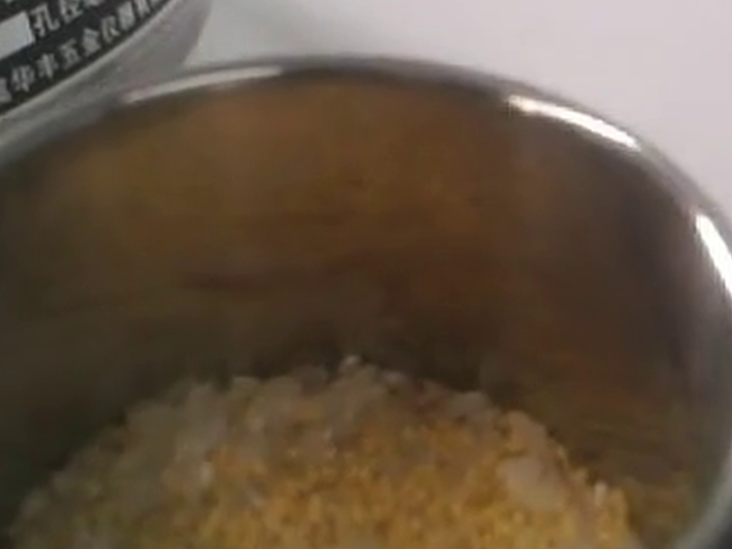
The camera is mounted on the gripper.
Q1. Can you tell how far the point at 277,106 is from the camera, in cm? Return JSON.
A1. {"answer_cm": 11.0}

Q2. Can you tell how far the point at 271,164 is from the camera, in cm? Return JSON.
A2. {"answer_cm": 11.4}

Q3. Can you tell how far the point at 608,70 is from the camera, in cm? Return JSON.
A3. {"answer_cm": 26.0}

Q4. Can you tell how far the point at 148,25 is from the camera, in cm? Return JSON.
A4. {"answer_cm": 21.2}

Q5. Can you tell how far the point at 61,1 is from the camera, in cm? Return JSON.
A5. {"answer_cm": 19.0}

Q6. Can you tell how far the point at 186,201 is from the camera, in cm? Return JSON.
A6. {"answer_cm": 11.2}

